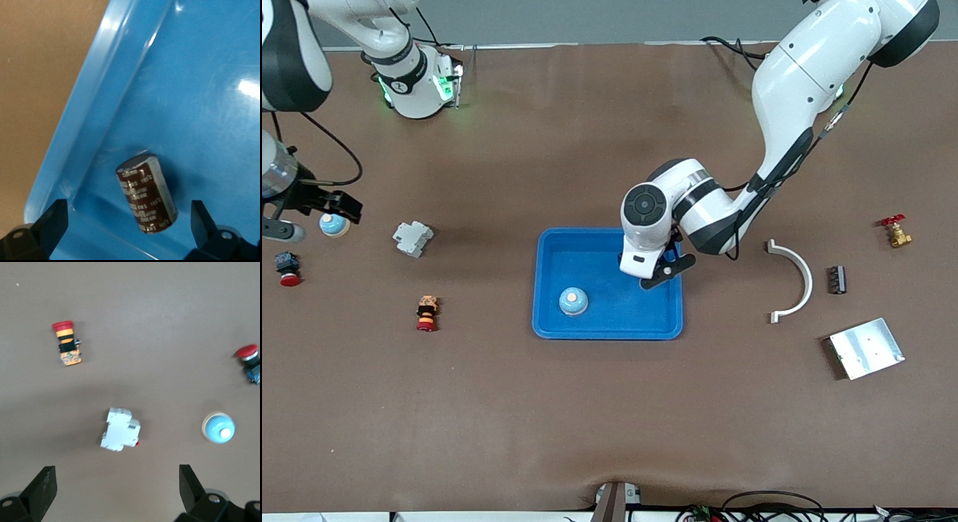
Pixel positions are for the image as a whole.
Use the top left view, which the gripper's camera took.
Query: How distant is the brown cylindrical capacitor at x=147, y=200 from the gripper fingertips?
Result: That's about 4.2 centimeters.
